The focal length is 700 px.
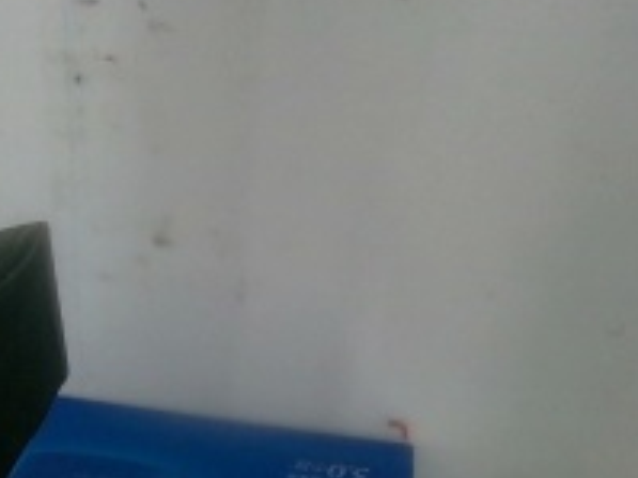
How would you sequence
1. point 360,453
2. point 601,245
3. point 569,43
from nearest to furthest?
point 569,43
point 601,245
point 360,453

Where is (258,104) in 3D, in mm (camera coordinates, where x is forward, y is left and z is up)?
(283, 25, 55)

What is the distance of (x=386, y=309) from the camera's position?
0.302 meters

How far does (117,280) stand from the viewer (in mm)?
313

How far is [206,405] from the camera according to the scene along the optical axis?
1.073 feet

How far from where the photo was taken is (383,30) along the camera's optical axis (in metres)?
0.269

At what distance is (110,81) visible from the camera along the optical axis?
287 mm

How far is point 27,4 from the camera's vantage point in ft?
0.924

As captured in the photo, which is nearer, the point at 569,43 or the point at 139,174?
the point at 569,43

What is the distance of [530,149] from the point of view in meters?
0.276

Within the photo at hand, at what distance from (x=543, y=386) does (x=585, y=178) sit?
9.3 centimetres

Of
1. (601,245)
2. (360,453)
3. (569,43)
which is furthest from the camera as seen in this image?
(360,453)

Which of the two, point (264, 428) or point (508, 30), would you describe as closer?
point (508, 30)

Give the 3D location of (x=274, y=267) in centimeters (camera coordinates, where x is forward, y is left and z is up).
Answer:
(30.3, 2.0, -1.2)

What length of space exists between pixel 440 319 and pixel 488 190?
2.33 inches

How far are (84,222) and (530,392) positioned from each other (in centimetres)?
21.0

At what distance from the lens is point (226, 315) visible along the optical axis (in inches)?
12.29

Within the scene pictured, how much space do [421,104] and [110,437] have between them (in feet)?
0.639

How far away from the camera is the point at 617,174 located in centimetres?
27.5

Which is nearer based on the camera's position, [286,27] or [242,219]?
[286,27]

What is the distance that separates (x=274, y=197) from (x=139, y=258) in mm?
68

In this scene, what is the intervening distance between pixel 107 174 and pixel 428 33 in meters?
0.146

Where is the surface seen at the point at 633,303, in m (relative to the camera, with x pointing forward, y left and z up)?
(0.290, -0.130, -0.026)
